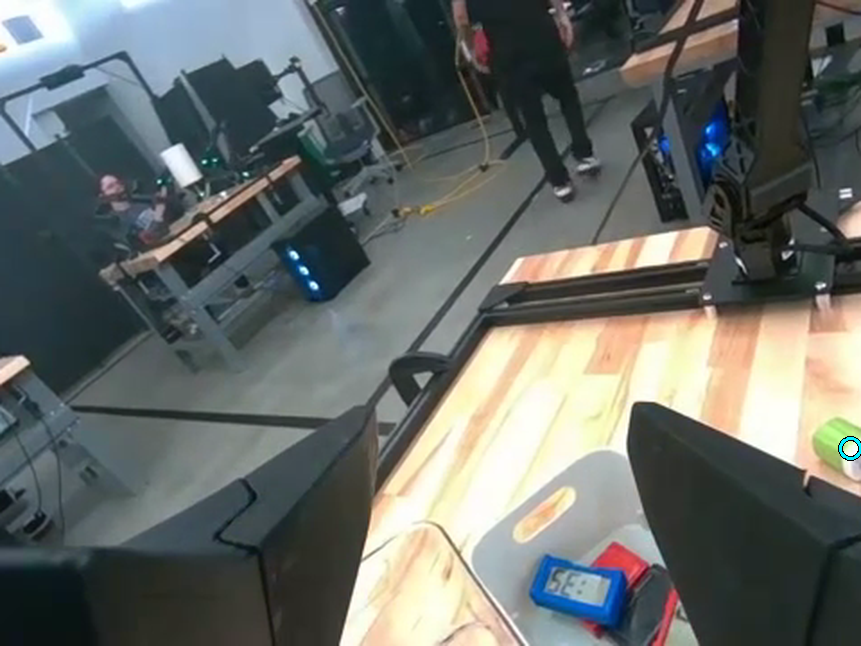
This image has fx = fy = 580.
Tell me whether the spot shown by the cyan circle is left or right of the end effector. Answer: Right
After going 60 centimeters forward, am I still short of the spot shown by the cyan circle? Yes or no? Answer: No
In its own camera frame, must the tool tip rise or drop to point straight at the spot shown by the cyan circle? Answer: Down
